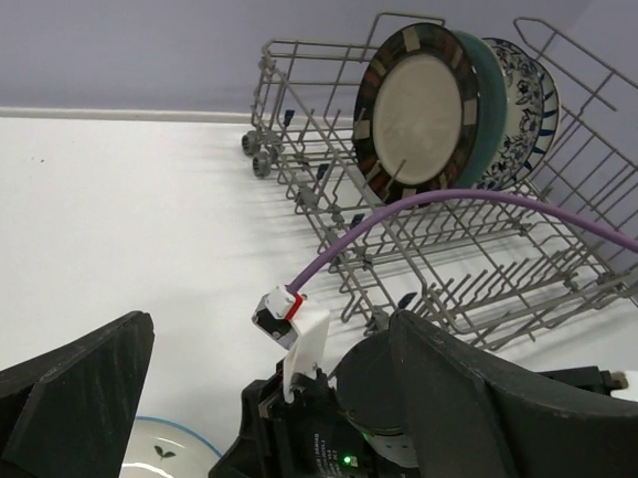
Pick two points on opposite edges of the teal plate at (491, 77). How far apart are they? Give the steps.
Actual size ≈ 15.5 cm
Edges: (481, 40), (481, 177)
Apparent size = 177 - 40 = 137 px
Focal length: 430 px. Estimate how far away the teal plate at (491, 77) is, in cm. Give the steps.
Depth = focal length · actual size / apparent size = 430 · 15.5 / 137 = 48.6 cm
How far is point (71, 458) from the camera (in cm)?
9.5
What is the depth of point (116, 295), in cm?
45.5
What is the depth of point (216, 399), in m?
0.417
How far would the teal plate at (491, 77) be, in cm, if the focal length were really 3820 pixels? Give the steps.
Depth = focal length · actual size / apparent size = 3820 · 15.5 / 137 = 432.2 cm
